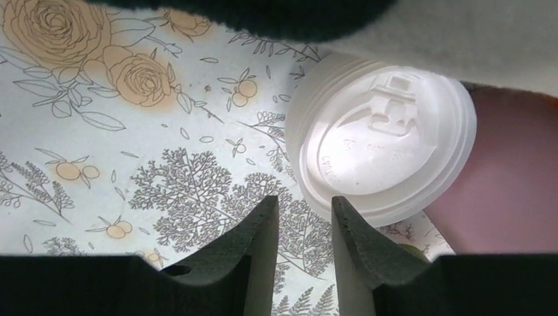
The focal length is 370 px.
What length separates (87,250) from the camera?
0.236 metres

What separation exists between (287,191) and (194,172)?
5.9 centimetres

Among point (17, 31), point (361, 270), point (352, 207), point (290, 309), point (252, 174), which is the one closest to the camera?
point (361, 270)

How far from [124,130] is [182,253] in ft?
0.307

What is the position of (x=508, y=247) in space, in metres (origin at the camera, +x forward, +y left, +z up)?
(0.163, -0.108, -0.042)

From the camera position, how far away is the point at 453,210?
0.195 metres

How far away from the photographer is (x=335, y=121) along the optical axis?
165 mm

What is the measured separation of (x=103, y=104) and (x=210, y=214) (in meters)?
0.089

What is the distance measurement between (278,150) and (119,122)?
0.284 feet

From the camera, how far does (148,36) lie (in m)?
0.178

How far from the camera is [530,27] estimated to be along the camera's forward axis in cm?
6.1

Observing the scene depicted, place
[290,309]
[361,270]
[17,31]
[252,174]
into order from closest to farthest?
[361,270] → [17,31] → [252,174] → [290,309]

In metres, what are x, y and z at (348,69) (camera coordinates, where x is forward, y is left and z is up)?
(0.158, -0.031, 0.039)

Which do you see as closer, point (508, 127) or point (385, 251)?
point (385, 251)

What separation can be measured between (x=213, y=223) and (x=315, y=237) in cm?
7.3

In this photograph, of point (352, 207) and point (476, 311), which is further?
point (352, 207)

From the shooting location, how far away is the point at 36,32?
171 mm

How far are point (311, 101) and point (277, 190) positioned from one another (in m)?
0.086

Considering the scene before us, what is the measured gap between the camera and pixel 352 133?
170 millimetres

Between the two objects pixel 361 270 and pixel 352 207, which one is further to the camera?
pixel 352 207

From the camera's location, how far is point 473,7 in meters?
0.062

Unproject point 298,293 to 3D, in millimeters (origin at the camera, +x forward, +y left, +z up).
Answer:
(290, -16, -107)

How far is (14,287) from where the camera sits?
0.035 m
